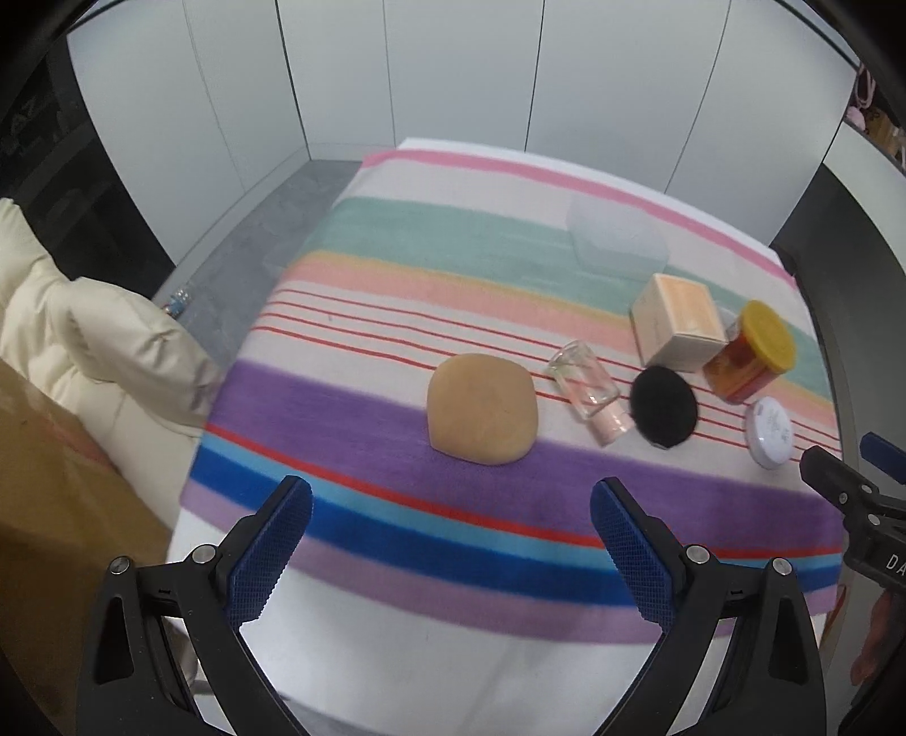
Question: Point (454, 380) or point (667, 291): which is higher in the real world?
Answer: Point (667, 291) is higher.

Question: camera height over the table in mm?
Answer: It's 187 millimetres up.

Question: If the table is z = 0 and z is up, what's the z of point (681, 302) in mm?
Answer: It's 45 millimetres up.

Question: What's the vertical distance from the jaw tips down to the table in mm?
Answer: The tips are 55 millimetres up.

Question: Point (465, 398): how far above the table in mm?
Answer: Its height is 16 millimetres.

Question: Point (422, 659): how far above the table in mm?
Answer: It's 0 millimetres up.

